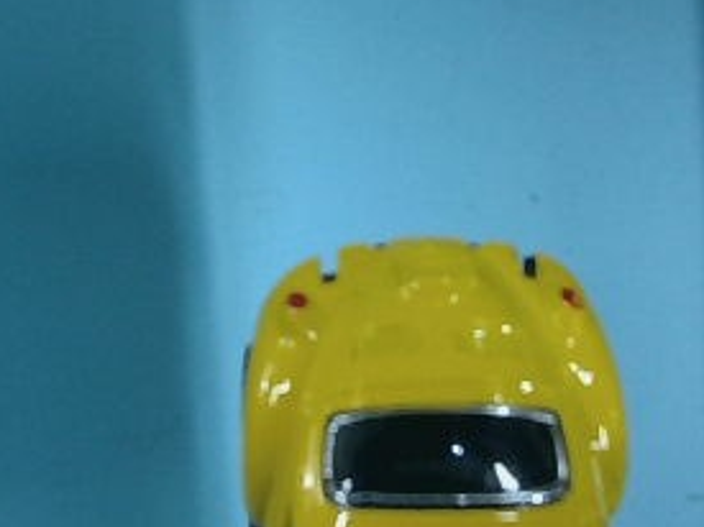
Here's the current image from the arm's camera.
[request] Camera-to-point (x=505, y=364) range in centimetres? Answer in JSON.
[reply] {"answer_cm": 13.9}
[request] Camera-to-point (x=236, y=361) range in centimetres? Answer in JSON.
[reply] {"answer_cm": 23.1}
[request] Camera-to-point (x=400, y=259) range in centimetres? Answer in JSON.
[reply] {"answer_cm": 15.7}
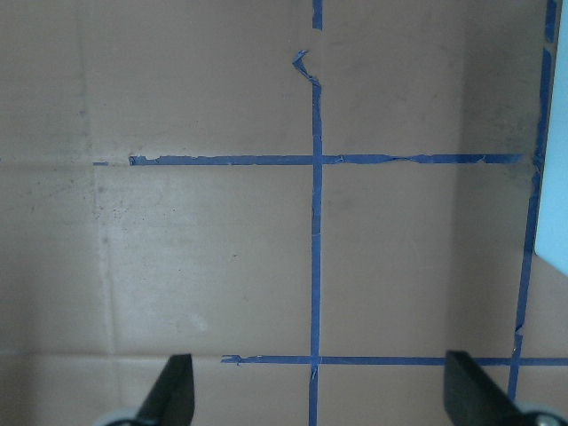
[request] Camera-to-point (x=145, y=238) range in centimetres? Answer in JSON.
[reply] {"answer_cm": 47.5}
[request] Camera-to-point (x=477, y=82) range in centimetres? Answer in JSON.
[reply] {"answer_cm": 42.8}
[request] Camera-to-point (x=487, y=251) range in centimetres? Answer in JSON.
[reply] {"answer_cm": 46.3}
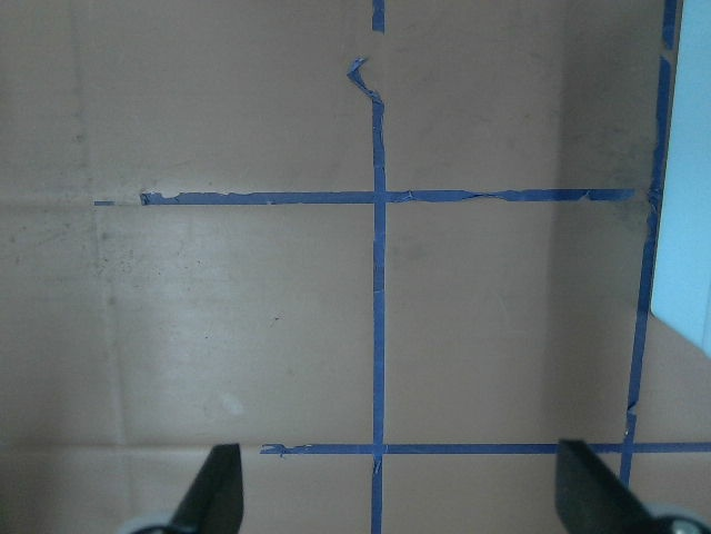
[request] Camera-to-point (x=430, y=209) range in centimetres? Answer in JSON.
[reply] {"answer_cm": 44.9}
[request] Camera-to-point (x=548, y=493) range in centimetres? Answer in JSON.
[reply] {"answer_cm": 50.3}
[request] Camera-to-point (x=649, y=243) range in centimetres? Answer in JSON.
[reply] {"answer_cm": 45.2}
